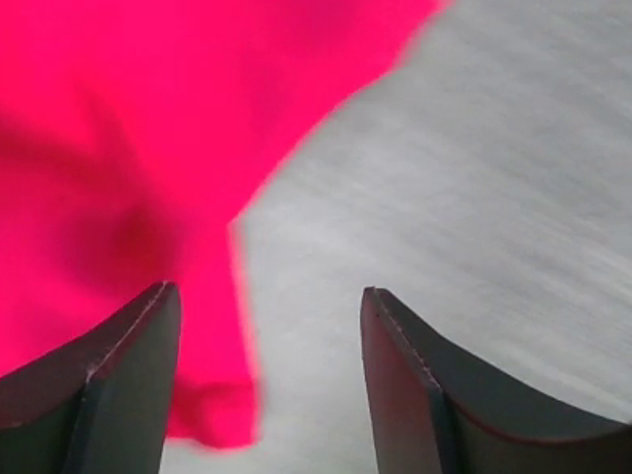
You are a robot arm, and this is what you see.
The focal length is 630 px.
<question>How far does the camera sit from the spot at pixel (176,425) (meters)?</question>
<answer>0.247 m</answer>
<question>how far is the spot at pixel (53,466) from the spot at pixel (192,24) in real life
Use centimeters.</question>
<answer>15.0 cm</answer>
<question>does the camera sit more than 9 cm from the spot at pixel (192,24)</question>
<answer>yes</answer>
